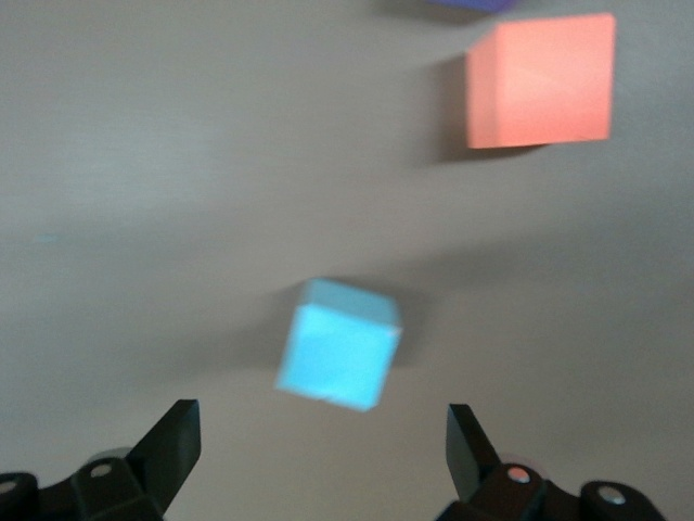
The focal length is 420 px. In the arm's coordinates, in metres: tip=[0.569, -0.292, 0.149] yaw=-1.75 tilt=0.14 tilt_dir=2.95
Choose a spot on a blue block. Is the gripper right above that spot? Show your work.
Blue block: at (345, 326)
Spot straight below the gripper: (334, 328)
Offset right in the image ≈ 0.008 m
Offset up in the image ≈ 0.001 m
Image right, in the arm's axes = (cos(yaw), sin(yaw)) = (cos(-1.75), sin(-1.75)) = (-0.178, -0.984)
Image up, in the arm's axes = (-sin(yaw), cos(yaw)) = (0.984, -0.178)
Move = offset right * image right + offset up * image up = 0.008 * (-0.178, -0.984) + 0.001 * (0.984, -0.178) = (0.000, -0.008) m
New position = tip + move = (0.569, -0.292) + (0.000, -0.008) = (0.569, -0.300) m
Length of the move = sqrt(0.000^2 + (-0.008)^2) = 0.008 m
Lined up (within 0.02 m)? 0.008 < 0.02, so yes
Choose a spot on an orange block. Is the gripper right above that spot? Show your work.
Orange block: at (538, 75)
Spot straight below the gripper: (334, 328)
Offset right in the image ≈ 0.115 m
Offset up in the image ≈ 0.146 m
Image right, in the arm's axes = (cos(yaw), sin(yaw)) = (cos(-1.75), sin(-1.75)) = (-0.178, -0.984)
Image up, in the arm's axes = (-sin(yaw), cos(yaw)) = (0.984, -0.178)
Move = offset right * image right + offset up * image up = 0.115 * (-0.178, -0.984) + 0.146 * (0.984, -0.178) = (0.123, -0.139) m
New position = tip + move = (0.569, -0.292) + (0.123, -0.139) = (0.692, -0.431) m
Length of the move = sqrt(0.123^2 + (-0.139)^2) = 0.186 m
Lined up (within 0.02 m)? 0.186 >= 0.02, so no
